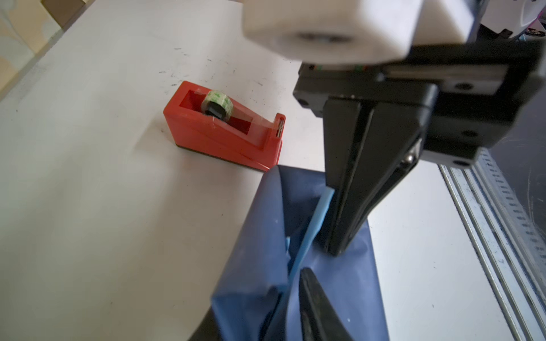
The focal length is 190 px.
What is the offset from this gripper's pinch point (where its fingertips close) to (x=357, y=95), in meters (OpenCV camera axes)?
(0.044, -0.086, 0.003)

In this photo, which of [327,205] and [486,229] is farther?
[486,229]

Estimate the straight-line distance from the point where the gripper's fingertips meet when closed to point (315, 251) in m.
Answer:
0.033

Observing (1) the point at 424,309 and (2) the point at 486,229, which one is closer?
(1) the point at 424,309

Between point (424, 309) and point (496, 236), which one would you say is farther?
point (496, 236)

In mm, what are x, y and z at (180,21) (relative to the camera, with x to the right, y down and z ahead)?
(-205, -312, 426)

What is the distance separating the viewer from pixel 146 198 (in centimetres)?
24.1

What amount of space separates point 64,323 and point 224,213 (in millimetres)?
172

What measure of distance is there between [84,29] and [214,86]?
0.918ft

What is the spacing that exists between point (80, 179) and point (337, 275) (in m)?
0.311

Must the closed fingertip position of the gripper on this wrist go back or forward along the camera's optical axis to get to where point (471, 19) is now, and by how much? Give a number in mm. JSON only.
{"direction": "back", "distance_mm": 18}

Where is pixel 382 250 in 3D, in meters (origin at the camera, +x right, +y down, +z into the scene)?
(0.151, 0.103, 0.259)

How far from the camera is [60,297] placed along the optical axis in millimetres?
187

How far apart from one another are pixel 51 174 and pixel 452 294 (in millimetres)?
531

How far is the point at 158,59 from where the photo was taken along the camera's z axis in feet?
1.182

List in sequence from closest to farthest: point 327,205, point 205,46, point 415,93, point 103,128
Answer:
point 415,93
point 327,205
point 103,128
point 205,46

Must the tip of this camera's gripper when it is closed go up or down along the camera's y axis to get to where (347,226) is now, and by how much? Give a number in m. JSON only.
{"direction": "up", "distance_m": 0.020}

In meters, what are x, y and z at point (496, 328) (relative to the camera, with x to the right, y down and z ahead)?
(0.282, 0.187, 0.237)

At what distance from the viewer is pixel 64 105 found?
0.284 metres

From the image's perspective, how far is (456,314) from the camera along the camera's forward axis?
23.8 cm

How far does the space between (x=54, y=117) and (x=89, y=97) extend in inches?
1.98

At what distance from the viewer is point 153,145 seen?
27.7 cm

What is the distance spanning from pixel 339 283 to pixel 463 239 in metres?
0.310

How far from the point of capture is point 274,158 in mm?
257

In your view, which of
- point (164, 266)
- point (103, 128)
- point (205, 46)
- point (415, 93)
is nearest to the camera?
point (415, 93)

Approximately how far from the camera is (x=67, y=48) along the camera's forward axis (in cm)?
33.8

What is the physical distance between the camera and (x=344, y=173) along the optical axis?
10.7cm
